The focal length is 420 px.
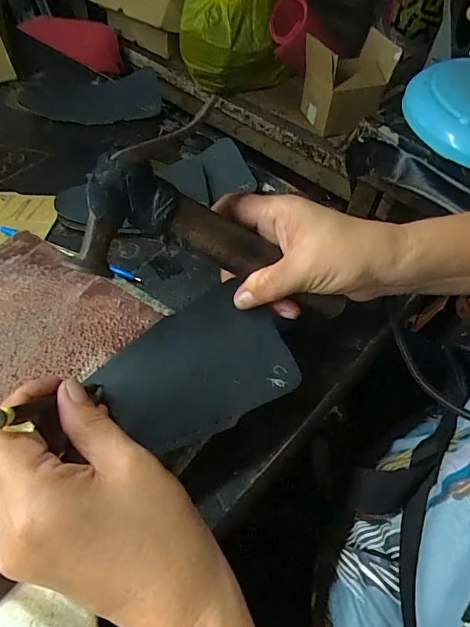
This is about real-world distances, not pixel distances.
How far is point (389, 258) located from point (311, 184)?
2.700ft

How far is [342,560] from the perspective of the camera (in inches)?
13.19

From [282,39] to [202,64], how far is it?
196mm

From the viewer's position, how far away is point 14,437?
0.174 metres

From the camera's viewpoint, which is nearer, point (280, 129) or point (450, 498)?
point (450, 498)

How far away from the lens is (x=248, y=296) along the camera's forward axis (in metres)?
0.270

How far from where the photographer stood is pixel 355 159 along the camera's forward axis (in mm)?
722

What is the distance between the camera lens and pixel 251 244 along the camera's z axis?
27.0cm

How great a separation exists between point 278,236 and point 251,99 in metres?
0.938

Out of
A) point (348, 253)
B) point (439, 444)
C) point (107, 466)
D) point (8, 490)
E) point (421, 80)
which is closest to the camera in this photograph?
point (8, 490)

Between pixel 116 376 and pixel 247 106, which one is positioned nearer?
pixel 116 376

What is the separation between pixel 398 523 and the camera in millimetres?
302

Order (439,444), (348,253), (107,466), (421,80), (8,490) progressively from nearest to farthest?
(8,490) < (107,466) < (348,253) < (439,444) < (421,80)

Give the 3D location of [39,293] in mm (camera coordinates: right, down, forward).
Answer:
(-142, -14, 305)

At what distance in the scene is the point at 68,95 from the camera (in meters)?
0.545

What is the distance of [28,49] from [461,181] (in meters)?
0.644

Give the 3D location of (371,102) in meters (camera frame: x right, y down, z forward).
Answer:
(0.297, -0.461, 0.921)

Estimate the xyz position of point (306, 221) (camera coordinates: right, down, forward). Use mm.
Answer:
(44, -57, 262)

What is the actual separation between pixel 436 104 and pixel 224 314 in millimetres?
562

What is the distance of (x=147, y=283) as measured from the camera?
14.35 inches

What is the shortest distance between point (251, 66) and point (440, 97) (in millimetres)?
560

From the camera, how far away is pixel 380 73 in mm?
886

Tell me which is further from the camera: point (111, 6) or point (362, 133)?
point (111, 6)
